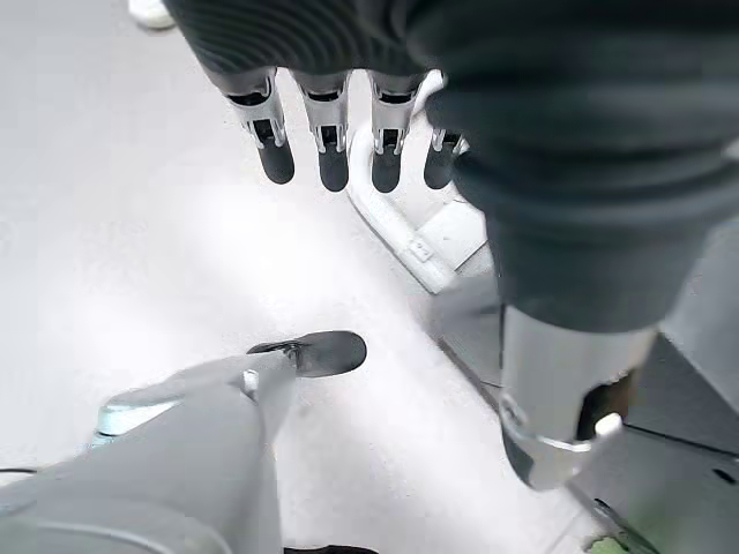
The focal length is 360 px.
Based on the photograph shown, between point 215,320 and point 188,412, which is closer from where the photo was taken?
point 188,412

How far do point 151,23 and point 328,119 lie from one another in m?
0.689

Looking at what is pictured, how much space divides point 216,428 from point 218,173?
526 millimetres

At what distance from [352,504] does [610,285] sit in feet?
1.904

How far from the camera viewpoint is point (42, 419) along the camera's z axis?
0.513 meters

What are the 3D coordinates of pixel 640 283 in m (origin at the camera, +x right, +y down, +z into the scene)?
(0.044, -0.002, 0.061)

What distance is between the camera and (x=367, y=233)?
595mm

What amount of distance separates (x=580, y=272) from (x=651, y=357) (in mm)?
126

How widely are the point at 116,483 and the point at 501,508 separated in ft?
1.916

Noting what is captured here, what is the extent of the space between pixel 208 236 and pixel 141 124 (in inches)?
8.54

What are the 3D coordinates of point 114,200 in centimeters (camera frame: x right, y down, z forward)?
(-41.2, -15.3, 57.0)

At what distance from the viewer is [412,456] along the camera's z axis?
1.837ft

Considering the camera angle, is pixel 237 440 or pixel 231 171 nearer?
pixel 237 440

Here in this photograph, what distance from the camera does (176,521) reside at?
111mm

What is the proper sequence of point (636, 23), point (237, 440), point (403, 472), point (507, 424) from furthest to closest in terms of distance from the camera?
point (403, 472), point (237, 440), point (507, 424), point (636, 23)

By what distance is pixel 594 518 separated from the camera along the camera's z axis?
0.571 metres

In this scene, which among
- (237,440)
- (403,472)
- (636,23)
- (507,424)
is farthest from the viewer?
(403,472)

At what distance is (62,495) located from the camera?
0.364 ft

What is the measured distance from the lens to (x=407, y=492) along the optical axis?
1.814 ft

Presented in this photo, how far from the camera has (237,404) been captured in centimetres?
20.4

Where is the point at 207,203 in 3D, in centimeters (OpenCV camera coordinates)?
(-27.2, -15.0, 58.0)

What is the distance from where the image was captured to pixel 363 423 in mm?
561
